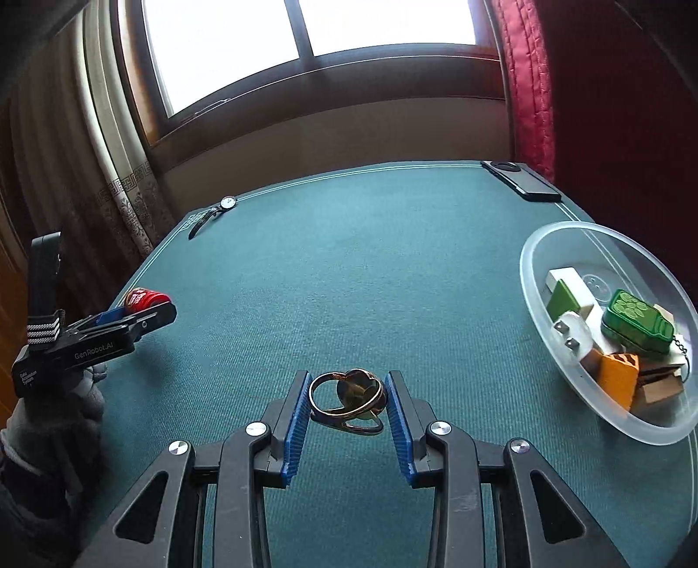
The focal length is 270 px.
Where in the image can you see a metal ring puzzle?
(348, 396)

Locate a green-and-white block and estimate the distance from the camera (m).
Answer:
(567, 291), 0.134 m

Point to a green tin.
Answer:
[638, 321]

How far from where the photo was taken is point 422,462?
0.220 feet

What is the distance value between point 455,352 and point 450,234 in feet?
0.47

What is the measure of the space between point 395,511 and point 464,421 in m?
0.06

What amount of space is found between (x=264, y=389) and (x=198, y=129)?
76.1 cm

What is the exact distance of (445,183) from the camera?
1.167ft

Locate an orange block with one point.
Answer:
(617, 378)

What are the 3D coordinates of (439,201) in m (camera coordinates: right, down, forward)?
(0.114, -0.136, 0.315)

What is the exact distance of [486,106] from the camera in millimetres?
448

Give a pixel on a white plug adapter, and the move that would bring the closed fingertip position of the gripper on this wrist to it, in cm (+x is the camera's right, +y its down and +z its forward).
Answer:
[574,334], offset (12.7, -2.1, -1.5)

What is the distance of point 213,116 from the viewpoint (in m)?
0.52

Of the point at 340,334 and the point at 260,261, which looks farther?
the point at 260,261

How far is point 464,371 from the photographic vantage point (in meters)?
0.16

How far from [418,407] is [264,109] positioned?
72.0 centimetres

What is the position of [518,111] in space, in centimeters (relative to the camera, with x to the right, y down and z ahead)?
(34.2, -39.8, 35.6)

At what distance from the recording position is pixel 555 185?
1.107 feet

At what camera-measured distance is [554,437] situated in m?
0.11

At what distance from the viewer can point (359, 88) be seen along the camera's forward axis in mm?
470

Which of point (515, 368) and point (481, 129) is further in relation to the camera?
point (481, 129)

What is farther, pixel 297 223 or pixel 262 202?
pixel 262 202
